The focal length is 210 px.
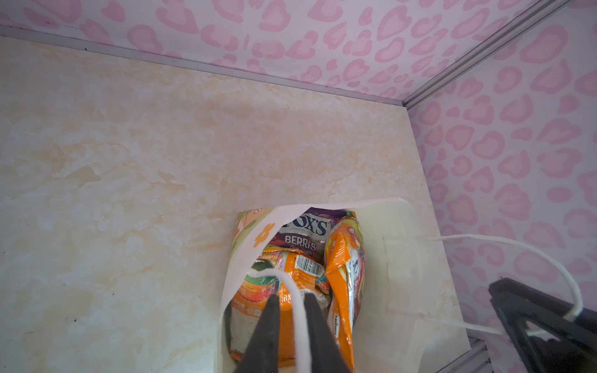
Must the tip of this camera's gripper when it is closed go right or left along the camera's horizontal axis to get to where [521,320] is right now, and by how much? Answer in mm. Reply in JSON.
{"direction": "right", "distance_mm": 155}

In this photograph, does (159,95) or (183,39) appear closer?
(159,95)

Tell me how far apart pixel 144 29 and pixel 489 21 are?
744 mm

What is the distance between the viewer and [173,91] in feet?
1.321

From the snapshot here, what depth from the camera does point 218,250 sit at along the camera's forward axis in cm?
37.1

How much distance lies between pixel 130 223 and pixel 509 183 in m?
0.853

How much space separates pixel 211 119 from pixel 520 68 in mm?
747

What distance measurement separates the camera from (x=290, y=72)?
0.531m

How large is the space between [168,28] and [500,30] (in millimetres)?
754

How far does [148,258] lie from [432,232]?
0.702 m

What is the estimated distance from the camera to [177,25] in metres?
0.406

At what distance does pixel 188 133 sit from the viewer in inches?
15.62

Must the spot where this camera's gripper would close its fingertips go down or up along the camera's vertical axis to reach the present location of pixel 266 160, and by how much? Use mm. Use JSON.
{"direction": "up", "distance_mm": 101}

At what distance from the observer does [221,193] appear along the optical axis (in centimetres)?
39.6

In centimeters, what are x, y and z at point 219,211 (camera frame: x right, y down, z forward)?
(-13.7, 4.6, 38.7)

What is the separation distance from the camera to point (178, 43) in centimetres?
43.7

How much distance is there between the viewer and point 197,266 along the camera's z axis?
35.3cm

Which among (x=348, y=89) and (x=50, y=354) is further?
(x=348, y=89)

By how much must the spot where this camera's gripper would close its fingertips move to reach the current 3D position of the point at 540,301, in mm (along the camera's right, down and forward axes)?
(162, 21, 41)

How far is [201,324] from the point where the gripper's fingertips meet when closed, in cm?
32.6

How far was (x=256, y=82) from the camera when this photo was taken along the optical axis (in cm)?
48.6

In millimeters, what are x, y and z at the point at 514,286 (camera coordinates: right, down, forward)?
(157, 67, 147)

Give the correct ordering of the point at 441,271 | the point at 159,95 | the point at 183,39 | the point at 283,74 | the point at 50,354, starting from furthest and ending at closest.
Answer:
the point at 441,271 → the point at 283,74 → the point at 183,39 → the point at 159,95 → the point at 50,354

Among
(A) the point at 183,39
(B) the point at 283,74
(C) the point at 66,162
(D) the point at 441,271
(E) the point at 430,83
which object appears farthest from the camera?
(E) the point at 430,83

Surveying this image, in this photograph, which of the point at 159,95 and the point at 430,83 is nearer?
the point at 159,95

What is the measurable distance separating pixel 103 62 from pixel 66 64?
49 millimetres

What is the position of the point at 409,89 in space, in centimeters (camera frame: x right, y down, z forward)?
(37.9, -29.3, 68.1)
